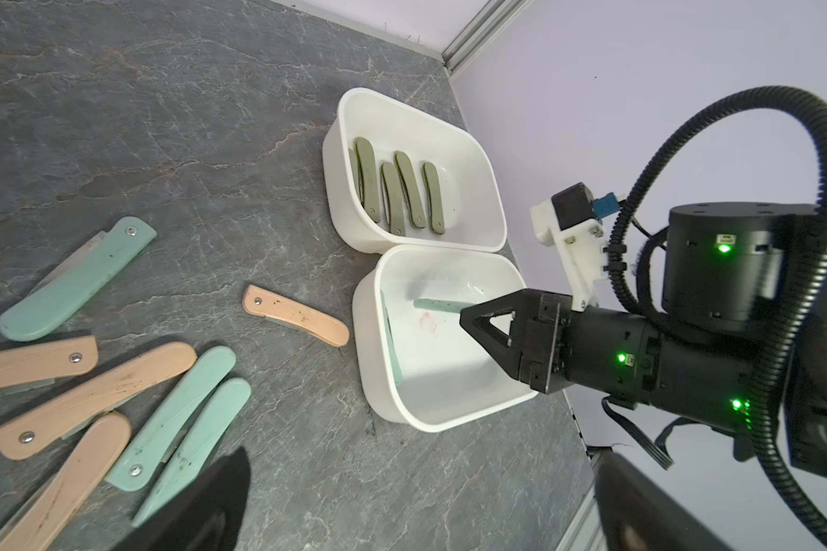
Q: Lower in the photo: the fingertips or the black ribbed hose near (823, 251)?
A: The fingertips.
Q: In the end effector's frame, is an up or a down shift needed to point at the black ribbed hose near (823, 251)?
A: Up.
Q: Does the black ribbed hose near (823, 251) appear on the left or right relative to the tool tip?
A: Right.
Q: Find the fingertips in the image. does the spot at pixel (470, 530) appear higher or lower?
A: Lower.
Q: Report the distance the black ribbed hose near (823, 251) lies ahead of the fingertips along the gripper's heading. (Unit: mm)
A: ~70 millimeters.
